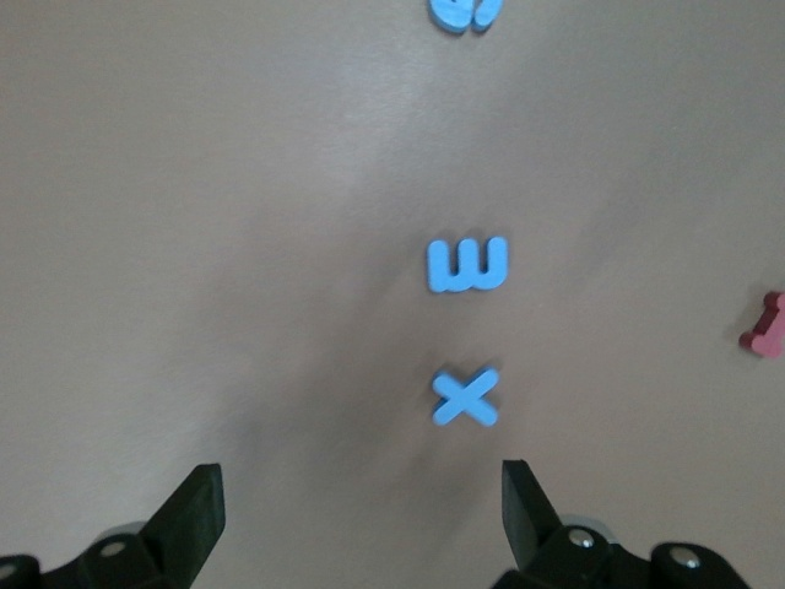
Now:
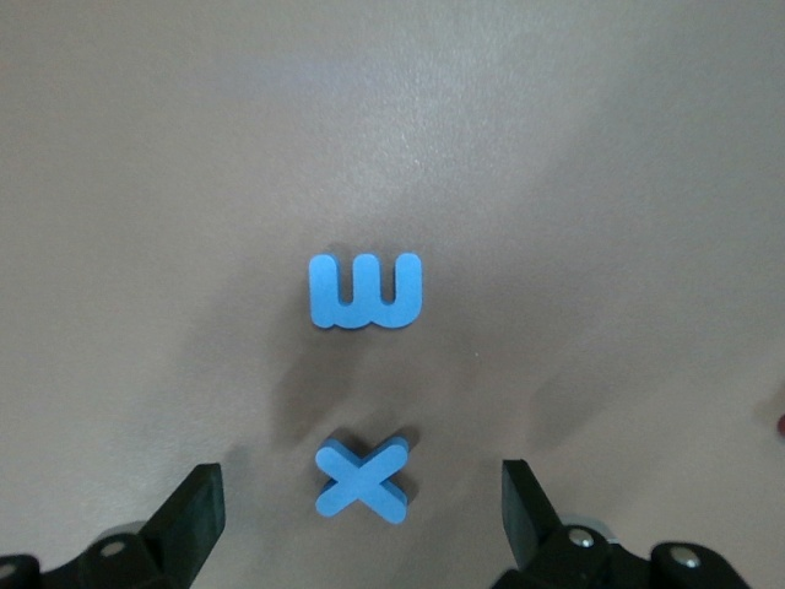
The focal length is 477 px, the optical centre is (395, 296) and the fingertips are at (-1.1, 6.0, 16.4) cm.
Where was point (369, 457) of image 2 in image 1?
[471, 380]
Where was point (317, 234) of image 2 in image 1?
[430, 226]
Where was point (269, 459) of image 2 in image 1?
[398, 386]
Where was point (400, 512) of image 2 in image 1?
[492, 417]
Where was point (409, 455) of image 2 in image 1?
[499, 377]
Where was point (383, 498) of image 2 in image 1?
[480, 408]
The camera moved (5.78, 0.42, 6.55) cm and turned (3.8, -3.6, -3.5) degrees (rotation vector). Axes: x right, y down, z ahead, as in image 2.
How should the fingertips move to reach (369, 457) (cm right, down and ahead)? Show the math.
Same point in image 1: (471, 380)
Lens distortion: small
Without the rotation = (471, 380) rotated by (-3.8, 3.6, 3.5) degrees = (497, 420)
Disparity in x = 497 - 369 = 128 px
Pixels from centre = 497 - 395 = 102 px
Depth = (focal length · move right - pixels from centre · move ahead) / disparity = (477 · 5.78 - 102 · 6.55) / 128 = (2757.06 - 668.1) / 128 = 2088.96 / 128 = 16.3 cm
Right of the camera = (x - centre x) · depth / focal length = (369 - 395) · 16.3 / 477 = -0.9 cm
Down from the camera = (y - centre y) · depth / focal length = (457 - 296) · 16.3 / 477 = 5.5 cm
Offset = (right, down, depth) - fingertips = (-0.9, 5.5, 16.3) - (-1.1, 6.0, 16.4) = (0.2, -0.5, -0.1) cm
Between the fingers? yes
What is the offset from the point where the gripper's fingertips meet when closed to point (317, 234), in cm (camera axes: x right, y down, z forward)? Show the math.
Same point in image 1: (430, 226)
Lens distortion: small
Without the rotation = (430, 226) rotated by (-3.8, 3.6, 3.5) degrees = (463, 261)
Disparity in x = 463 - 317 = 146 px
Pixels from centre = 463 - 395 = 68 px
Depth = (focal length · move right - pixels from centre · move ahead) / disparity = (477 · 5.78 - 68 · 6.55) / 146 = (2757.06 - 445.4) / 146 = 2311.66 / 146 = 15.8 cm
Right of the camera = (x - centre x) · depth / focal length = (317 - 395) · 15.8 / 477 = -2.6 cm
Down from the camera = (y - centre y) · depth / focal length = (234 - 296) · 15.8 / 477 = -2.1 cm
Offset = (right, down, depth) - fingertips = (-2.6, -2.1, 15.8) - (-1.1, 6.0, 16.4) = (-1.5, -8.1, -0.6) cm
Between the fingers? no
